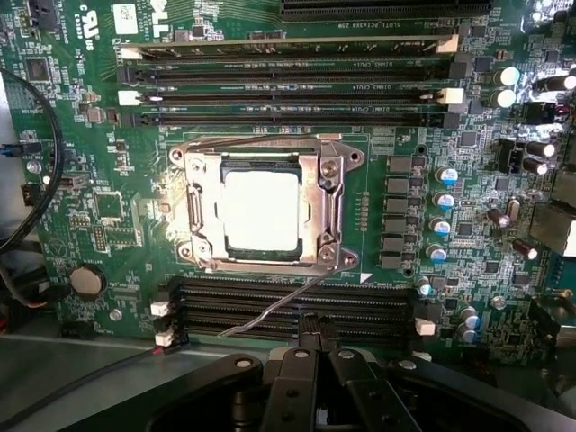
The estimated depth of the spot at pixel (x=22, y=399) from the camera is 18.7 centimeters.
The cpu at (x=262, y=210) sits 18.8 centimeters from the camera.
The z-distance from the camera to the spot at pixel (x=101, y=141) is 19.6 centimeters.
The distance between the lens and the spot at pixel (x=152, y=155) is 19.4 centimeters.
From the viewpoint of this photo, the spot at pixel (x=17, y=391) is 19.1 centimeters away.
